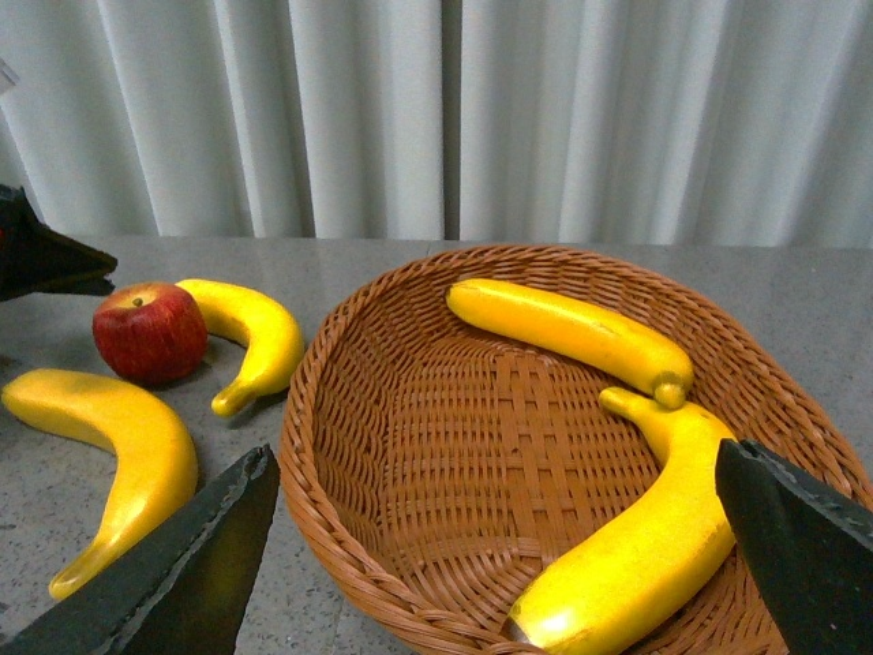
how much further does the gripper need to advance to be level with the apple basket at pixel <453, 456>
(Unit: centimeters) 15.7 centimetres
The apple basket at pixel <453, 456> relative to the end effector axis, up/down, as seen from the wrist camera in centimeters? down by 14.5 centimetres
